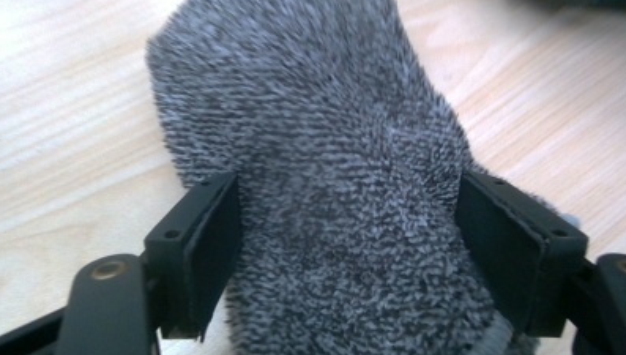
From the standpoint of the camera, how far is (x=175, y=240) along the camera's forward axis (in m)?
0.063

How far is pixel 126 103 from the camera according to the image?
139 mm

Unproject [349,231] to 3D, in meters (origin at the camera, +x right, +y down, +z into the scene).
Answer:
(0.010, 0.015, 0.094)

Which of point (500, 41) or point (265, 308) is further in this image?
point (500, 41)

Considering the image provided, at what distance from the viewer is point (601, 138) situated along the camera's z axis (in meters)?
0.132

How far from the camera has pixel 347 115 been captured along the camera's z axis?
0.104 metres

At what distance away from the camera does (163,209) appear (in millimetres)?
121

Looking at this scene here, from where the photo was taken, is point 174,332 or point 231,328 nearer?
point 174,332

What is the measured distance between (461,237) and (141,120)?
123mm

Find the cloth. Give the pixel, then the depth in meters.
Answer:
(320, 119), 0.102 meters

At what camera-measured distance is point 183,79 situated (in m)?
0.110

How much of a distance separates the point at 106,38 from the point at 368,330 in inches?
6.34

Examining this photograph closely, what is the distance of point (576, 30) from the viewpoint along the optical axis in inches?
6.07

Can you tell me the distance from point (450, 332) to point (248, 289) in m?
0.053

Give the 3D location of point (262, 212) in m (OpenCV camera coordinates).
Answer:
(-0.014, 0.010, 0.099)

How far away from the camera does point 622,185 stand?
124mm

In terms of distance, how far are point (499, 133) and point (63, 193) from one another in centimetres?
16.5

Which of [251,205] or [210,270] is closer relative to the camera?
[210,270]
